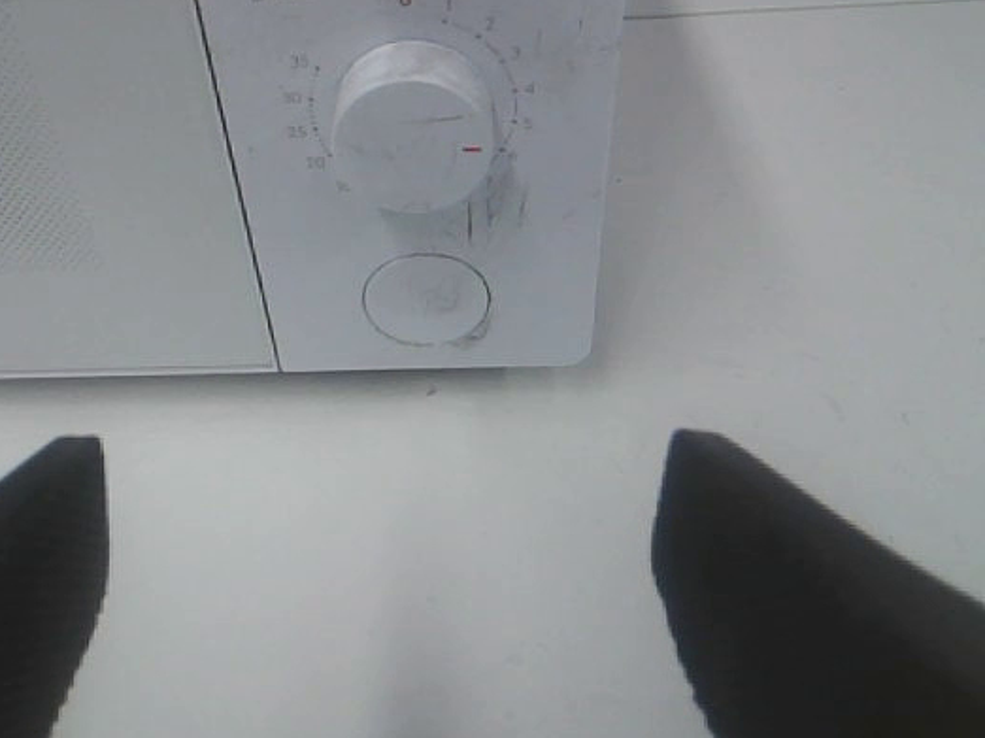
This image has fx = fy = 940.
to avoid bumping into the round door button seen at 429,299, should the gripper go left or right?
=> left
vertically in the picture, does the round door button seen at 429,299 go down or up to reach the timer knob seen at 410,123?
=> up
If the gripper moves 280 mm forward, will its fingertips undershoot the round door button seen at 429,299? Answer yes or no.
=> No
